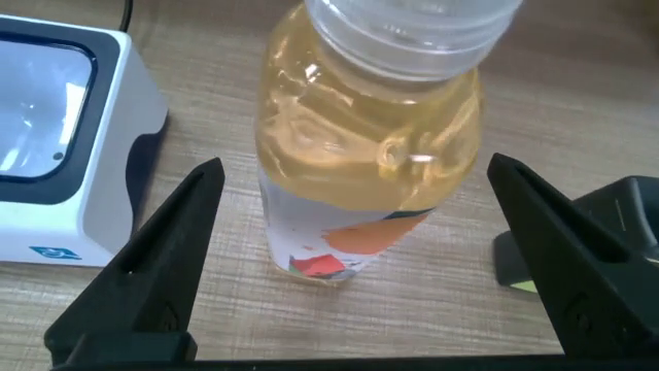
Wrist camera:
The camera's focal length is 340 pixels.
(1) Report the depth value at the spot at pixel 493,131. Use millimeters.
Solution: about 276 millimeters
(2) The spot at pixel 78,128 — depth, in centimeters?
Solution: about 15.7 centimeters
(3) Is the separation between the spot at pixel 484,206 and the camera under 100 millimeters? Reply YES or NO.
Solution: NO
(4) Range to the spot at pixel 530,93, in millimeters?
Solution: about 303 millimeters
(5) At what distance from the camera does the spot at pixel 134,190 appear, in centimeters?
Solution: about 19.1 centimeters
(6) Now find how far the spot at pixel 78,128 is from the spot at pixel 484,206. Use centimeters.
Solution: about 25.1 centimeters
